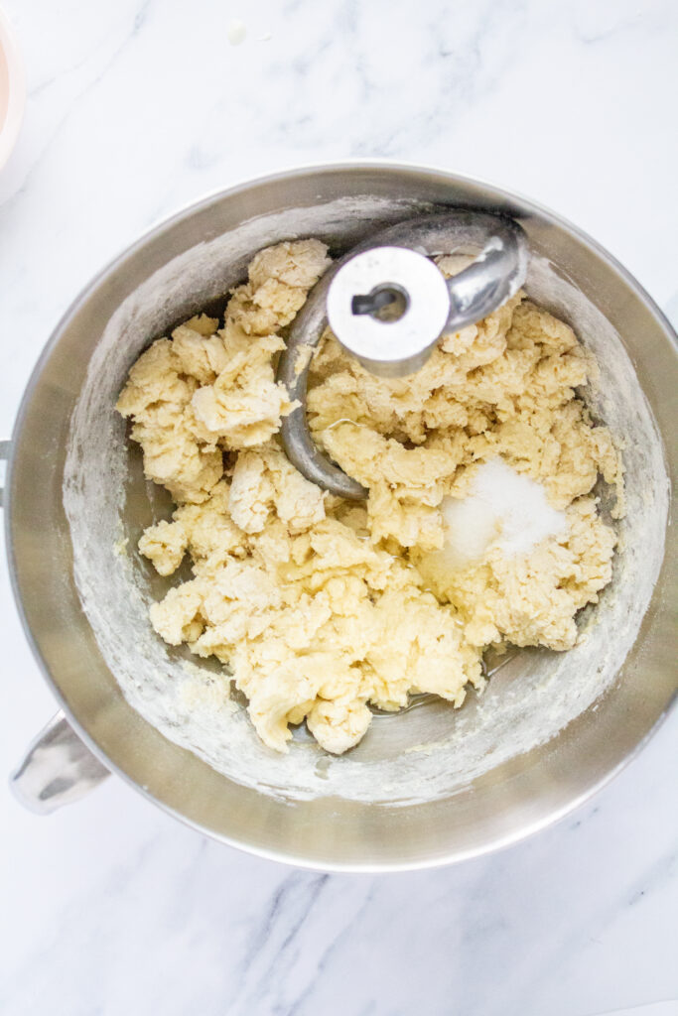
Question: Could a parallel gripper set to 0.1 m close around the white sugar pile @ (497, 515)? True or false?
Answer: True

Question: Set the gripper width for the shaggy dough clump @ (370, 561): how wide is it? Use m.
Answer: About 0.174 m across.

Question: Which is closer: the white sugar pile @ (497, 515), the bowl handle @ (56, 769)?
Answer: The bowl handle is nearer the lens.

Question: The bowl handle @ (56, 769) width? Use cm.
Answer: Around 2.8 cm across.

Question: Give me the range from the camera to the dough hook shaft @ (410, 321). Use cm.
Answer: Estimated at 35.5 cm.

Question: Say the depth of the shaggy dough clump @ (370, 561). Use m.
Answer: The depth is 0.436 m.

